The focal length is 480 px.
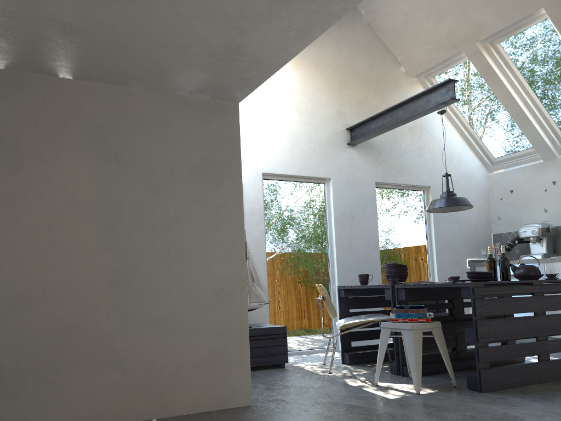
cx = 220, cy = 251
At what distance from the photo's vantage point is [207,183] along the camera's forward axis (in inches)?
130

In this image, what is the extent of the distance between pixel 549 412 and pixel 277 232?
330cm

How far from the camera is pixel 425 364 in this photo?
422cm

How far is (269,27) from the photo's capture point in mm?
2446

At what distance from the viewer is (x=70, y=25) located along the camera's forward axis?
7.80ft

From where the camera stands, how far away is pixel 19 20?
232cm

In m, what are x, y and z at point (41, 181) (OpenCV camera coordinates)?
(-1.06, -0.41, 2.85)

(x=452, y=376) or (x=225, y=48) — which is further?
(x=452, y=376)

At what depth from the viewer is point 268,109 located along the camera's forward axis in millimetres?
5669

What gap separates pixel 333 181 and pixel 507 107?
8.10 ft

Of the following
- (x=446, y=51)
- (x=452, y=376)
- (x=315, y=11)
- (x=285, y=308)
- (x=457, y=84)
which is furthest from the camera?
(x=457, y=84)

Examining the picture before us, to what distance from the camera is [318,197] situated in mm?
5964

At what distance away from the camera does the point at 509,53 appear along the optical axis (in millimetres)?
5776

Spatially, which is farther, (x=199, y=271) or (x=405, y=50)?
(x=405, y=50)

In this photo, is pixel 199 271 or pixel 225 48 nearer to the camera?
pixel 225 48

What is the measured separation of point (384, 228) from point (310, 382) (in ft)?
10.1

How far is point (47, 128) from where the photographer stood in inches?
114

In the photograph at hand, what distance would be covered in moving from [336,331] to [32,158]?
13.8ft

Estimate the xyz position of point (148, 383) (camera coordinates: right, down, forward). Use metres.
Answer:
(-0.47, 0.83, 3.01)

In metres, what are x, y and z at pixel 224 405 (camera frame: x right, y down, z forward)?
(0.01, 1.03, 3.20)

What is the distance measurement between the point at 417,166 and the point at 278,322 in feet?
9.91

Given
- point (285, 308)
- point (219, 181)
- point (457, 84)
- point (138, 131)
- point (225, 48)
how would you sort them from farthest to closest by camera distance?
point (457, 84) → point (285, 308) → point (219, 181) → point (138, 131) → point (225, 48)

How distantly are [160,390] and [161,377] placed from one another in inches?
2.9
